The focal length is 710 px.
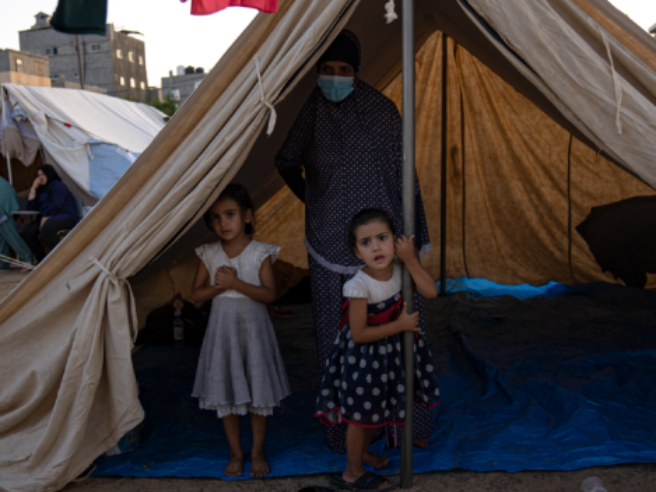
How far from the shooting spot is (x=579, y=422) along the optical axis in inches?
130

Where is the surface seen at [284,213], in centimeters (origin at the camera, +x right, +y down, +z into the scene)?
(-35, -26, 572)

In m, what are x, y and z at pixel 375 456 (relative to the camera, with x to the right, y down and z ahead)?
(0.20, 0.90, 3.03)

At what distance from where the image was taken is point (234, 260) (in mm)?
2993

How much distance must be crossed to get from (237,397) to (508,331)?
2.64 m

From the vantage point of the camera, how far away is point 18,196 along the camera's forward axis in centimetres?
1113

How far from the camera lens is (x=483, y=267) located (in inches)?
260

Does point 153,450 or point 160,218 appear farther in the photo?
point 153,450

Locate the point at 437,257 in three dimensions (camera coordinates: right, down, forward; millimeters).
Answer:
(991, 108, 6464)

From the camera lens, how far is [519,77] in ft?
13.0

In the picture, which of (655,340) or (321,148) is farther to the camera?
(655,340)

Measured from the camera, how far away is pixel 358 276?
2711 mm

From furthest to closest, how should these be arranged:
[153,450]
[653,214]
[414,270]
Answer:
1. [653,214]
2. [153,450]
3. [414,270]

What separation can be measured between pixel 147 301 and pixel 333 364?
200 cm

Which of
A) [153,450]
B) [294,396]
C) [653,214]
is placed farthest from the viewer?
[653,214]

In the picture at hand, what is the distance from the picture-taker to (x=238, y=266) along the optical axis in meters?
2.98

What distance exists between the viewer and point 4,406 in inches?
115

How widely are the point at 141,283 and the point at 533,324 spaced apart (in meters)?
2.74

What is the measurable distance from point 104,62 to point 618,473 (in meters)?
56.2

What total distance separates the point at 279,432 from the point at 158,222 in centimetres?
127

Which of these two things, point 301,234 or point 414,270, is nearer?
point 414,270

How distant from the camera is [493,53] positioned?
3.92 m

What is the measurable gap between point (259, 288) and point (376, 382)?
2.06ft
